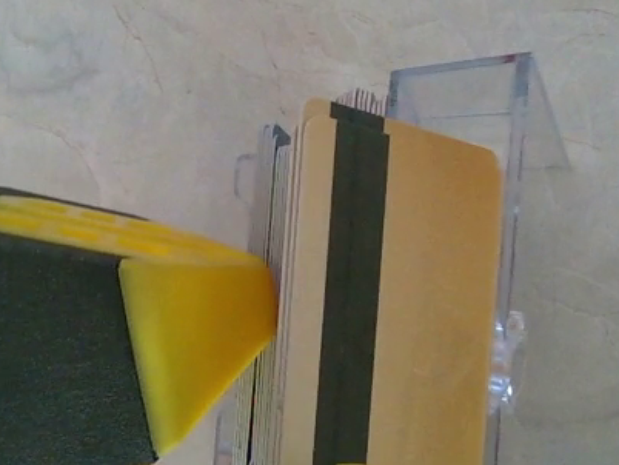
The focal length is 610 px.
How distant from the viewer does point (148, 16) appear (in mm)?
266

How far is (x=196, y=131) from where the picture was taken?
24.9 cm

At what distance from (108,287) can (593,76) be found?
0.158 metres

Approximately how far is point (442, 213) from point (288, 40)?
0.152m

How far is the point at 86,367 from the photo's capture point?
0.095 metres

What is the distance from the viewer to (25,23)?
303mm

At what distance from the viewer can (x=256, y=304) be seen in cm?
11.9

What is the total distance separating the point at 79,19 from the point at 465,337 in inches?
10.14

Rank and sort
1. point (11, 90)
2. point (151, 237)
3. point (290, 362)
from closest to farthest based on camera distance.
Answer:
point (290, 362) → point (151, 237) → point (11, 90)

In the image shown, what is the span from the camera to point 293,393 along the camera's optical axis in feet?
0.300

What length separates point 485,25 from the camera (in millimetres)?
203

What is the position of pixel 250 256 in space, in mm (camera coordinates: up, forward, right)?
(-5, 126, -13)

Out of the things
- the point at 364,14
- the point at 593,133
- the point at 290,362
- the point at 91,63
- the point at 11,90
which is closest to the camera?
the point at 290,362

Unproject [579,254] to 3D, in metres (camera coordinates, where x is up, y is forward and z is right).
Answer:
(-0.007, 0.186, 0.078)

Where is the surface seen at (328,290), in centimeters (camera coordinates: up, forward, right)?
(-0.9, 9.3, 0.3)

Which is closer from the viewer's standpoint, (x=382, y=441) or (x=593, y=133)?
(x=382, y=441)

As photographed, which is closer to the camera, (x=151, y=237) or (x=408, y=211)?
(x=408, y=211)

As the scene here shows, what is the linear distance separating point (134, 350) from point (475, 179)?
63mm

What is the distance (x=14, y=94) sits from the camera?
30.3 cm

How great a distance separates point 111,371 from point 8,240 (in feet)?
0.089

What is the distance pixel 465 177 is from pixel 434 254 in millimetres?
14

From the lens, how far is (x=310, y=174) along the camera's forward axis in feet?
0.305

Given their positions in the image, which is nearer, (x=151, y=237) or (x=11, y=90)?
(x=151, y=237)
